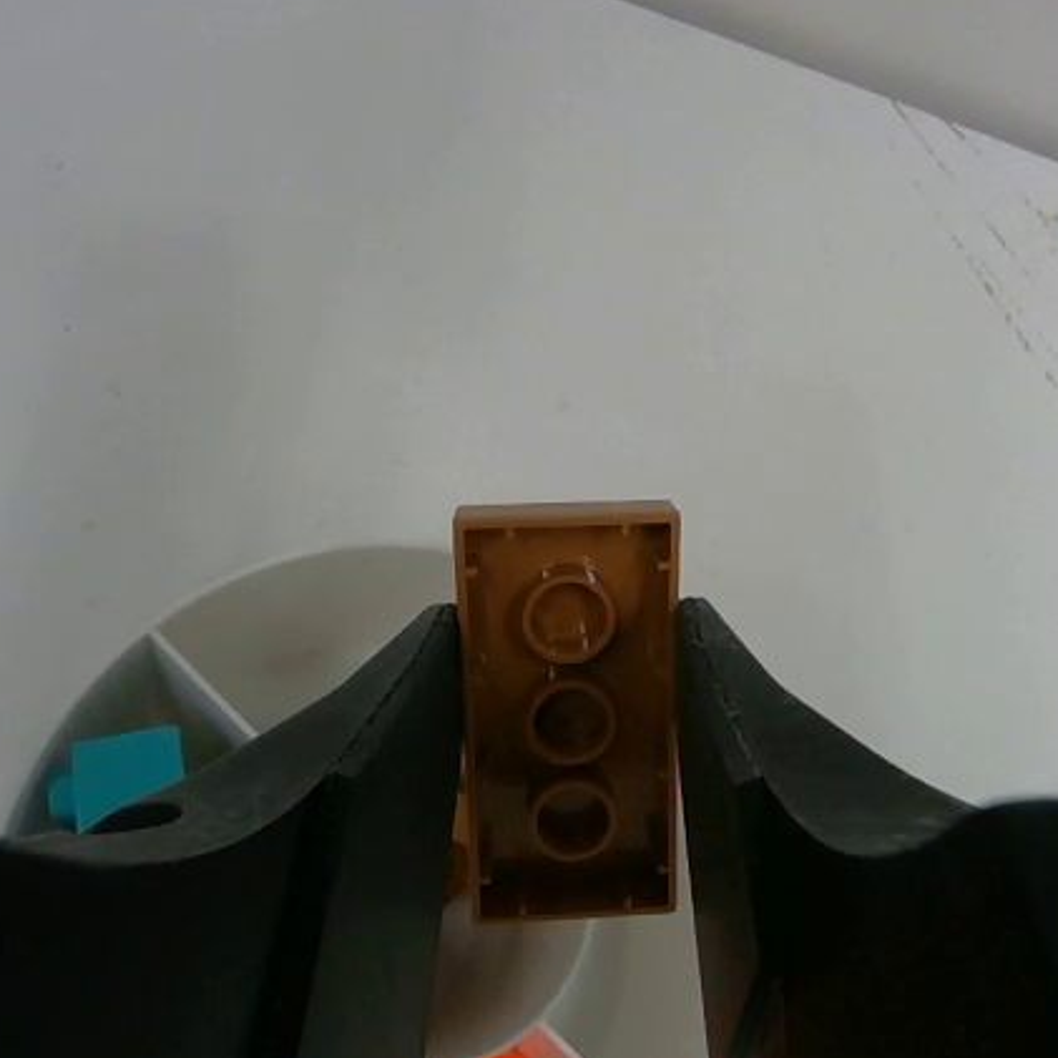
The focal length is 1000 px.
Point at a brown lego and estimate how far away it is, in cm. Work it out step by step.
Position in the image: (566, 586)
Opposite edges: (565, 506), (576, 916)
Size in the image = √((576 − 565)² + (916 − 506)²) = 410 px
Real size ≈ 6.0 cm
Depth = focal length × real size / size in the image = 1000 × 6.0 / 410 = 14.6 cm
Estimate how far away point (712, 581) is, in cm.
35.9
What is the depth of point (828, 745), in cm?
9.1
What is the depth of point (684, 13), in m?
0.512
